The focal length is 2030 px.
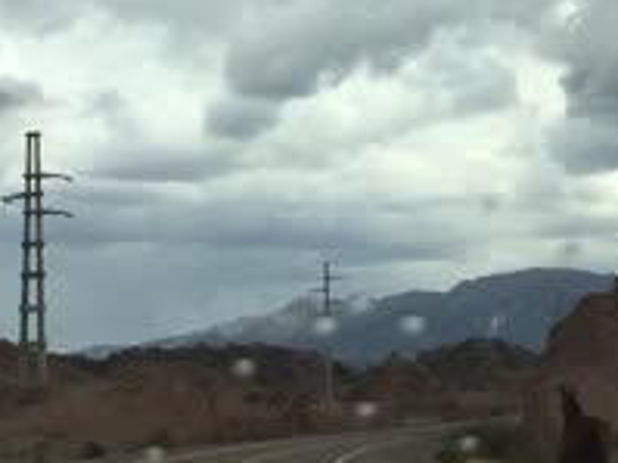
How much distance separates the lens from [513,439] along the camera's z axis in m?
61.2

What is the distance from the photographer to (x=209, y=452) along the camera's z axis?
65.8 metres

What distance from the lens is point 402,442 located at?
71955 millimetres

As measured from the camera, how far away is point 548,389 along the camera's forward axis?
182 feet

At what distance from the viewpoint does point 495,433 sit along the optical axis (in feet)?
214

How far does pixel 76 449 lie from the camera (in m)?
78.5

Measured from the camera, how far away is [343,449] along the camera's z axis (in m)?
64.5
